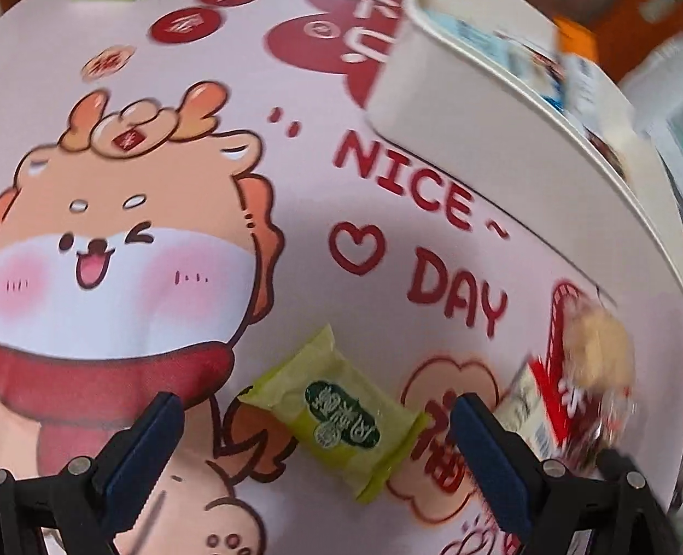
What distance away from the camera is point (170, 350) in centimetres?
12.6

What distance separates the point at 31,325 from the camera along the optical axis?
0.105m

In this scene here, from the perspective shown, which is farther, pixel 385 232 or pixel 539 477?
pixel 385 232

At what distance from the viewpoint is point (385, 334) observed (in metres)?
0.159

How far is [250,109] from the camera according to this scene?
0.173 m

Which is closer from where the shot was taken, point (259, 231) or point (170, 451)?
point (170, 451)

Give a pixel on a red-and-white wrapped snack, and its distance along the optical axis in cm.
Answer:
[531, 403], 15.9 cm

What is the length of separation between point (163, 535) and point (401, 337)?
14.8cm

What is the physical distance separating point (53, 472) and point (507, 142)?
0.278m

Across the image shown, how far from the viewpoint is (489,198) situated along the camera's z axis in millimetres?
205

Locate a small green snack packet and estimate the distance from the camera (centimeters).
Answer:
[336,413], 12.5 centimeters

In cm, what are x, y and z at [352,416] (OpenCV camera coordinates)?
(0.5, 5.6, 12.7)

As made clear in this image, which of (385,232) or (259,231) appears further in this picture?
(385,232)

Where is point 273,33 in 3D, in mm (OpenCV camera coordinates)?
(-46, -185, 201)

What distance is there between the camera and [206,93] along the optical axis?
6.59 inches

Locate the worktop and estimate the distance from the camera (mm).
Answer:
(184, 140), 154 mm

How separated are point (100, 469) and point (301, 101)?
0.668 ft

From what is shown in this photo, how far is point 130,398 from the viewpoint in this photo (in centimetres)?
11.4

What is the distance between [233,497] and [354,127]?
0.207m

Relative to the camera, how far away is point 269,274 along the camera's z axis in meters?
0.149
